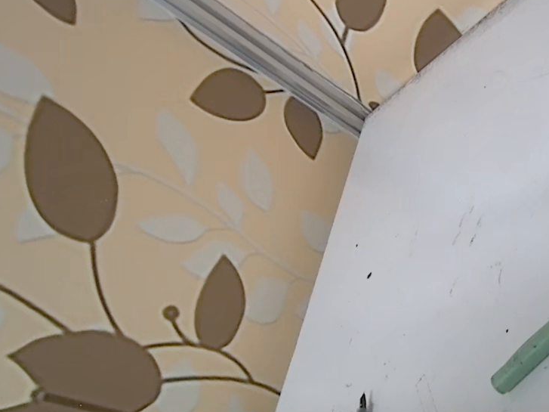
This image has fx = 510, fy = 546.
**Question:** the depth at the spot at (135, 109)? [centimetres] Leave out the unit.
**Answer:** 71.8

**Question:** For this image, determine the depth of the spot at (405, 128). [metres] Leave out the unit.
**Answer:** 0.609

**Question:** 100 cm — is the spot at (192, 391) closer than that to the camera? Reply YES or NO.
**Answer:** YES.

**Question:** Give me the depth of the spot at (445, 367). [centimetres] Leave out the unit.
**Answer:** 33.9

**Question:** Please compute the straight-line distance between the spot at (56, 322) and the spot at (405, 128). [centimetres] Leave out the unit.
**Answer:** 42.1

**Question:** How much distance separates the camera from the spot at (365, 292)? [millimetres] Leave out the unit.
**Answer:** 513

